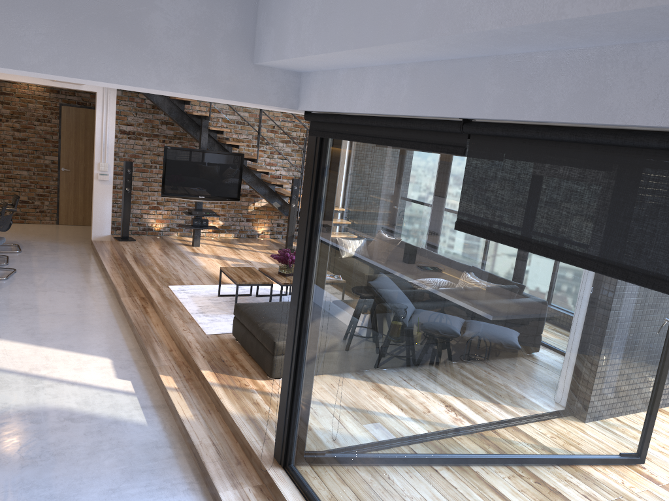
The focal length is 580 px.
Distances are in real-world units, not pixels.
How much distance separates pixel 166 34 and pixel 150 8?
121 millimetres

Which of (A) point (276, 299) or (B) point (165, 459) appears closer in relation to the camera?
(B) point (165, 459)

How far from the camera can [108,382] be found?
4659 mm

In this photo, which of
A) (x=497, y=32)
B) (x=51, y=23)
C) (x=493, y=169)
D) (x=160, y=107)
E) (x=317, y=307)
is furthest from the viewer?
(x=160, y=107)

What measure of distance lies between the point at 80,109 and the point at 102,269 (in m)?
3.74

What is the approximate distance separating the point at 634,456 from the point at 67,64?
250cm

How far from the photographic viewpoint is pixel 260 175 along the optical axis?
9533 millimetres

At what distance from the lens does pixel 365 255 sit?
2.68 metres

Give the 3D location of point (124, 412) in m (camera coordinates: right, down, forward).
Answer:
(-1.53, 1.12, 4.23)

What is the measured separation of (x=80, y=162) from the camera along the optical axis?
10.3 meters

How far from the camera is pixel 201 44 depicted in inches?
105

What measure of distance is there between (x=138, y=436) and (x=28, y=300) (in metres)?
3.21

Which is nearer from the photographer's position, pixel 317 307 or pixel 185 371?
pixel 317 307

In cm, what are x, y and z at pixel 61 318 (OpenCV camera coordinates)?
(-279, 60, 593)

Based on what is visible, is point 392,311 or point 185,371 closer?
point 392,311

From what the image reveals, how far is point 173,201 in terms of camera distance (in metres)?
9.52

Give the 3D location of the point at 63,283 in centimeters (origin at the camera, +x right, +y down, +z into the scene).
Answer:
(-331, 29, 707)

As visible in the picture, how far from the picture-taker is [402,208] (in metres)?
2.43

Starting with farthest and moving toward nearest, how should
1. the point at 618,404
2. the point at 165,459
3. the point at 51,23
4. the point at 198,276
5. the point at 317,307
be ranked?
the point at 198,276 → the point at 165,459 → the point at 317,307 → the point at 51,23 → the point at 618,404

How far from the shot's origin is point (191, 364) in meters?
4.86

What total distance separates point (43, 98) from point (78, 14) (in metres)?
8.55

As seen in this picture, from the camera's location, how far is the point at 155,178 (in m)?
9.29

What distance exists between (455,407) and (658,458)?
772mm
